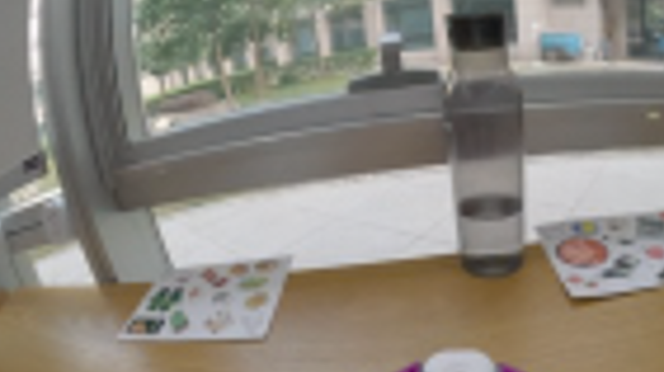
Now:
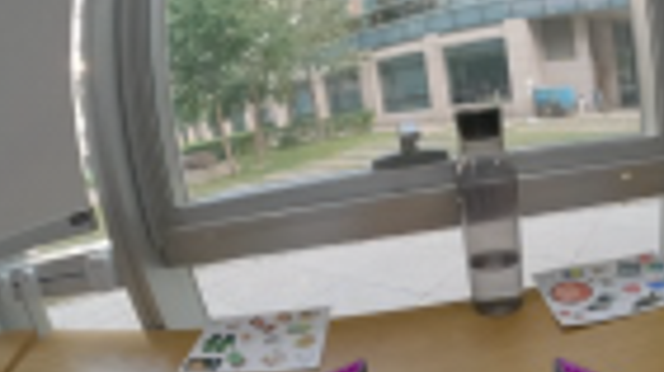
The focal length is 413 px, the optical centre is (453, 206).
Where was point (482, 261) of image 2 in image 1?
[474, 208]
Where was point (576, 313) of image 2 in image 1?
[589, 279]
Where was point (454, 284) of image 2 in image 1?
[449, 229]
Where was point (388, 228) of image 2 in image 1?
[363, 163]
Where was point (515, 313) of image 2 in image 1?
[513, 274]
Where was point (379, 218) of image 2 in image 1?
[351, 151]
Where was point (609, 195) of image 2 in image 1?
[632, 137]
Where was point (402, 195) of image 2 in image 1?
[380, 123]
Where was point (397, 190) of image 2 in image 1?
[375, 118]
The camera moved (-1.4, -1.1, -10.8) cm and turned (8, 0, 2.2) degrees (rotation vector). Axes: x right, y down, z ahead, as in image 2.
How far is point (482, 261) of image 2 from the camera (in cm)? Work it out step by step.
Same point in image 1: (474, 208)
Lens distortion: small
With the camera's turn undone = (474, 208) rotated by (-8, 0, -2.2) degrees = (475, 265)
Disparity in x = 475 - 482 = -7 px, too small to triangulate
Estimated depth ≈ 49.8 cm
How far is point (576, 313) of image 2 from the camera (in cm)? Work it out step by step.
Same point in image 1: (589, 279)
Lens distortion: too large to triangulate
Estimated depth ≈ 48.1 cm
